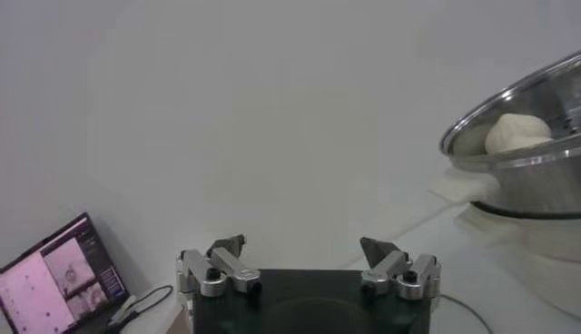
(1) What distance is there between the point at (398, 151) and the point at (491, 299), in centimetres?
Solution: Roughly 33.9 cm.
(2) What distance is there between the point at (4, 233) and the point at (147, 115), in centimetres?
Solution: Roughly 50.3 cm.
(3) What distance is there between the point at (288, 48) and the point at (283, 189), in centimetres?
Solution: Roughly 31.1 cm.
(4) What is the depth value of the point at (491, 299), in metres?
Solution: Roughly 0.412 m.
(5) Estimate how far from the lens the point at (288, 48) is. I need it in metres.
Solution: Roughly 0.640 m.
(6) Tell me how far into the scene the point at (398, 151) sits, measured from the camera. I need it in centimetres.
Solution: Roughly 66.5 cm.
